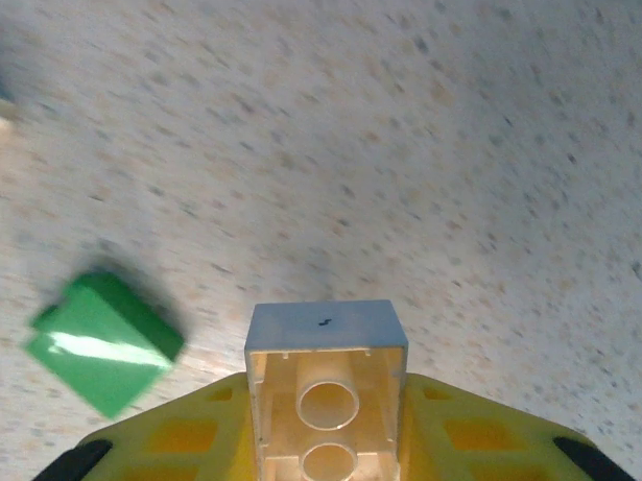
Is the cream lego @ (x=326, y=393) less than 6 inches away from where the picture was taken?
Yes.

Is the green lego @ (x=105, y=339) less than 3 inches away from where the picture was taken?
No.

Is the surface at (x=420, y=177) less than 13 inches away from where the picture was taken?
Yes.

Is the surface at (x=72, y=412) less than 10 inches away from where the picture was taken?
Yes.

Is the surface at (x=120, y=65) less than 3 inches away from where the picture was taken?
No.

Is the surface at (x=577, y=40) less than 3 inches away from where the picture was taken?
No.

